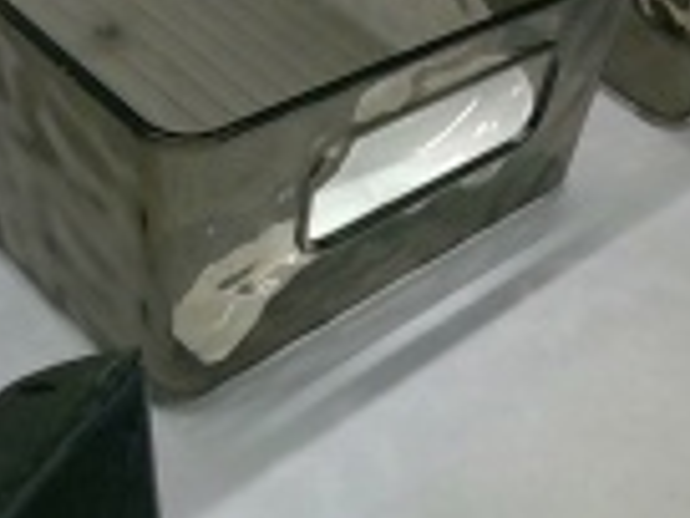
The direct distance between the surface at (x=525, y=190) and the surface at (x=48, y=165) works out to 13.5 cm.
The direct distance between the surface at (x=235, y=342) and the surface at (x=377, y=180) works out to 4.8 cm.
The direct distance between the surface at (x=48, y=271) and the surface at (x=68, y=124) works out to 5.1 cm.
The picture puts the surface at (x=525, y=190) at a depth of 31.2 cm.
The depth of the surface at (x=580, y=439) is 26.0 cm.
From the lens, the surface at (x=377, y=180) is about 24.9 cm away.
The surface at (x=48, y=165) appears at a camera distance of 23.7 cm.
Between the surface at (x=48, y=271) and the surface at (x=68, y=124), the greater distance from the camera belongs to the surface at (x=48, y=271).
